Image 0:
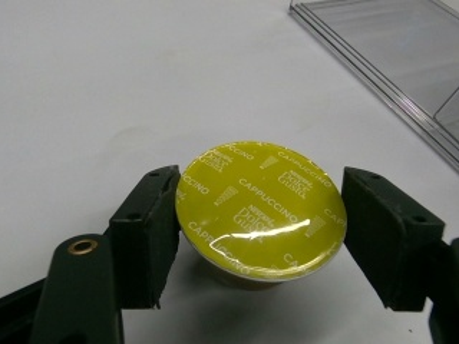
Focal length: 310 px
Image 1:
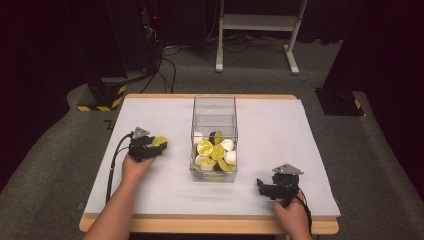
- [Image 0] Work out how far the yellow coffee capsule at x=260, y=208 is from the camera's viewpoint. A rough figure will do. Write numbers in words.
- four inches
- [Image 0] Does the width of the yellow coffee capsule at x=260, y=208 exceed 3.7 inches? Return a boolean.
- false
